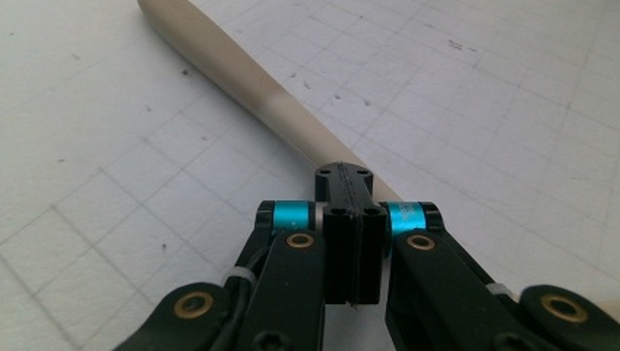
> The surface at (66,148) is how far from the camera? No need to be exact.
123 mm
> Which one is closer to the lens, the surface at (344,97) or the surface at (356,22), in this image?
the surface at (344,97)
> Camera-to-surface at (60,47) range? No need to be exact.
158 mm
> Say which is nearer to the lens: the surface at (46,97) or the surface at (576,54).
the surface at (46,97)
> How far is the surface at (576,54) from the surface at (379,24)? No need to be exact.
113 mm
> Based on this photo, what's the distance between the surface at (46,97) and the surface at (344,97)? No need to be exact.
133 mm
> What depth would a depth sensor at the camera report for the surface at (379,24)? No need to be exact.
186 mm
